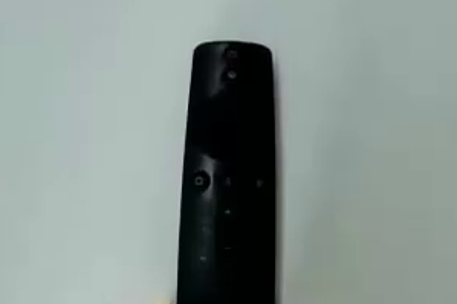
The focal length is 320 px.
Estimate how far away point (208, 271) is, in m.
0.110
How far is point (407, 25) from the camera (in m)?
0.168
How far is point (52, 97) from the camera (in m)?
0.151
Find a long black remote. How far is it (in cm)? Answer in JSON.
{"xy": [228, 225], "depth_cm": 11.4}
